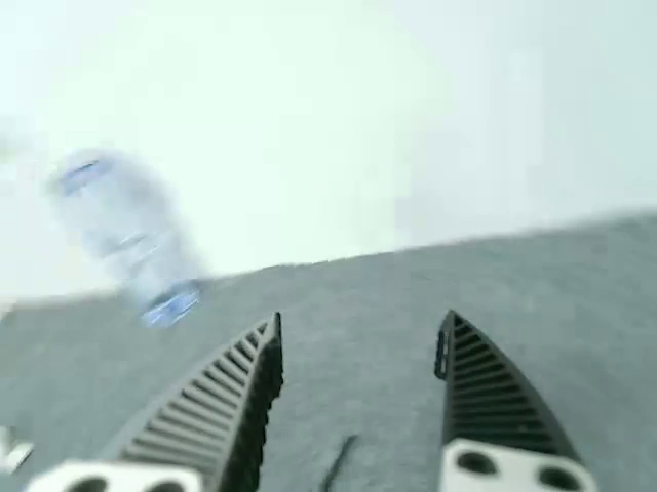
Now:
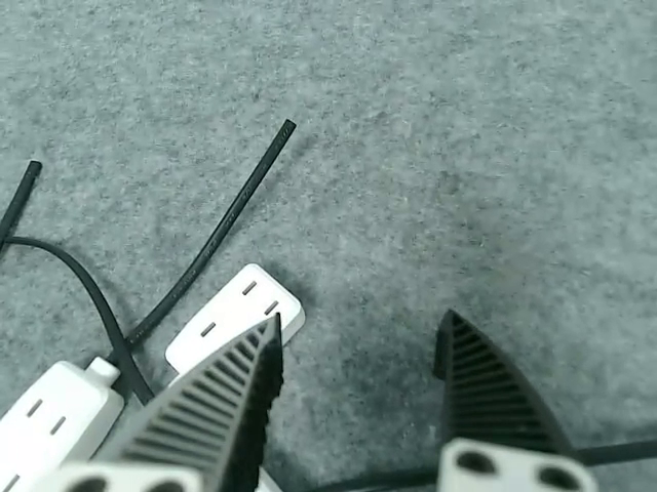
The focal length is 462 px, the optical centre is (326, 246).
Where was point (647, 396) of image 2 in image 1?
out of view
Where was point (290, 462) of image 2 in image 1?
out of view
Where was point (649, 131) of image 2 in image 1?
hidden
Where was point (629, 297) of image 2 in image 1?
out of view
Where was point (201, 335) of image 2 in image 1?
out of view
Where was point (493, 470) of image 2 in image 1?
on the gripper
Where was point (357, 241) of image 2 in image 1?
out of view
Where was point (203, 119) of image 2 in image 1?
[300, 426]
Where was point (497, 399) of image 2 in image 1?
on the gripper
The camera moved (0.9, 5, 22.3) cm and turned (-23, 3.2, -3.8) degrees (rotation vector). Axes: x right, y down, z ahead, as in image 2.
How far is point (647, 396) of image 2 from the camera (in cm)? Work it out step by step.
Same point in image 1: out of view, so can't triangulate
Estimated depth: about 17.2 cm
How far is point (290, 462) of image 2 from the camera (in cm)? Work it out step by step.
Same point in image 1: out of view, so can't triangulate
Estimated depth: about 17.2 cm
